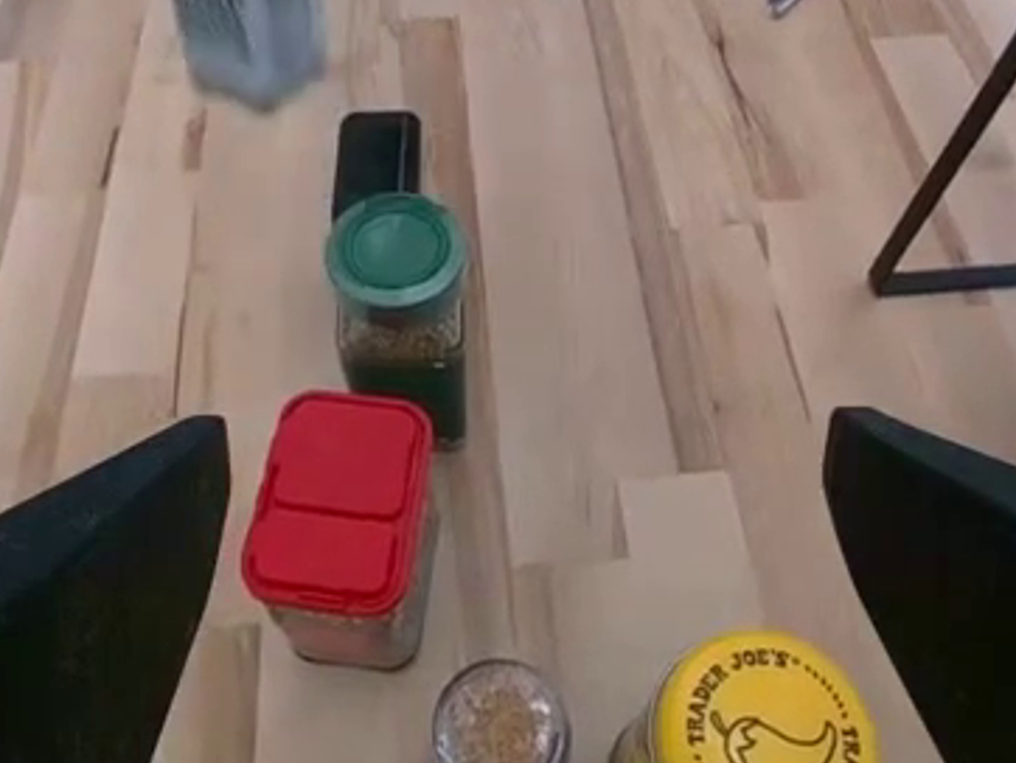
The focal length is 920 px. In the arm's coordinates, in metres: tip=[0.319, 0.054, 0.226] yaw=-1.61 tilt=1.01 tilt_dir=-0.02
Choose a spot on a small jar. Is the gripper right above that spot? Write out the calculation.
Small jar: at (500, 733)
Where the gripper would land: (507, 754)
Error right in the image ~ -0.002 m
Error up in the image ~ 0.005 m
Image right, in the arm's axes = (cos(yaw), sin(yaw)) = (cos(-1.61), sin(-1.61)) = (-0.039, -0.999)
Image up, in the arm's axes = (-sin(yaw), cos(yaw)) = (0.999, -0.039)
Move = error right * image right + error up * image up = -0.002 * (-0.039, -0.999) + 0.005 * (0.999, -0.039) = (0.005, 0.002) m
Goal = tip + move = (0.319, 0.054) + (0.005, 0.002) = (0.324, 0.056) m
Distance to move = sqrt(0.005**2 + 0.002**2) = 0.005 m
Lined up (within 0.02 m)? 0.005 < 0.02, so yes
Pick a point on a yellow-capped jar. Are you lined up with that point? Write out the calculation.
Yellow-capped jar: at (750, 730)
Where the gripper would land: (507, 754)
Error right in the image ~ 0.052 m
Error up in the image ~ -0.005 m (measured parallel to the ground, though from here the point appears above the landing spot)
Image right, in the arm's axes = (cos(yaw), sin(yaw)) = (cos(-1.61), sin(-1.61)) = (-0.039, -0.999)
Image up, in the arm's axes = (-sin(yaw), cos(yaw)) = (0.999, -0.039)
Move = error right * image right + error up * image up = 0.052 * (-0.039, -0.999) + (-0.005) * (0.999, -0.039) = (-0.007, -0.052) m
Goal = tip + move = (0.319, 0.054) + (-0.007, -0.052) = (0.312, 0.002) m
Distance to move = sqrt((-0.007)**2 + (-0.052)**2) = 0.052 m
Lined up (within 0.02 m)? 0.052 >= 0.02, so no
